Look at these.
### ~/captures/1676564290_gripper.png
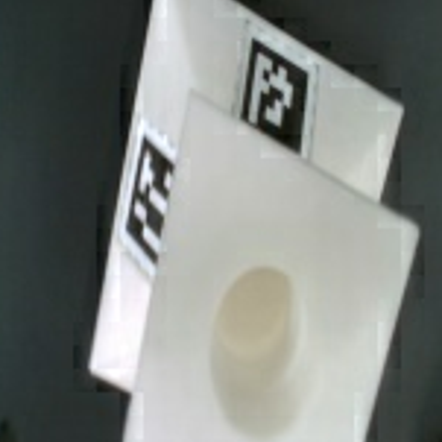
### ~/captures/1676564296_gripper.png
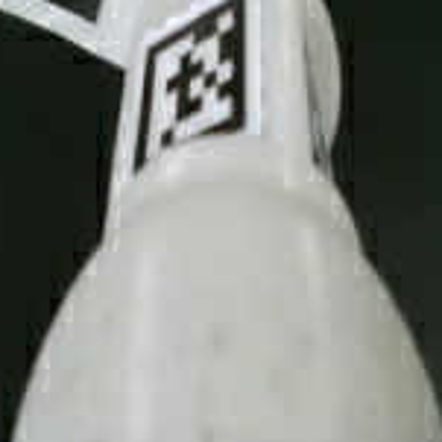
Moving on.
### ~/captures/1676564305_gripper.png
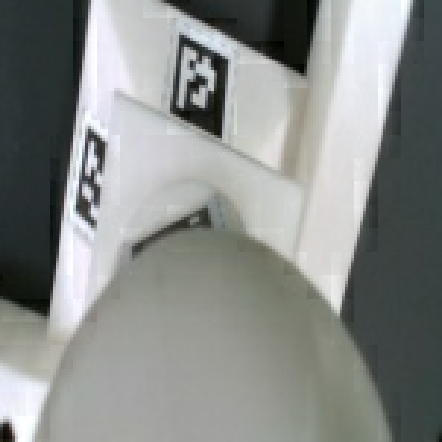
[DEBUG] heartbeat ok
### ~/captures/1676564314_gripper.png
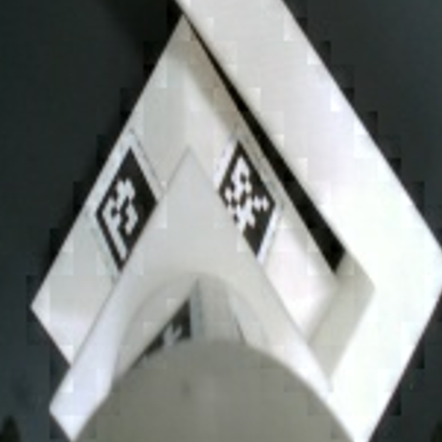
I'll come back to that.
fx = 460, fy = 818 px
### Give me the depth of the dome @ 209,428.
approximately 6.1 cm

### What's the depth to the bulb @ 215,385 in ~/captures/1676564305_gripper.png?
approximately 5.7 cm

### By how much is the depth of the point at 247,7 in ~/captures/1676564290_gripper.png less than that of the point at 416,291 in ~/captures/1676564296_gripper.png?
6.4 cm

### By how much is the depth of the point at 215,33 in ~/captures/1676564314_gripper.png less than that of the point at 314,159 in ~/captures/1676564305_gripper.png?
2.5 cm

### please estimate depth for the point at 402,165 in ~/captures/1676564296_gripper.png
approximately 24.8 cm

